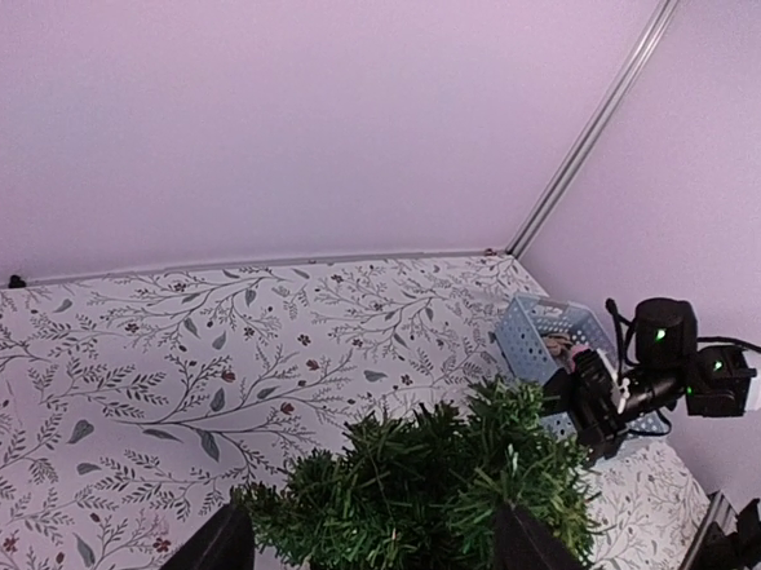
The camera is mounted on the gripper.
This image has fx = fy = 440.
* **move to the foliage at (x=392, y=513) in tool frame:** 10 millimeters right / 97 millimeters down / 79 millimeters forward
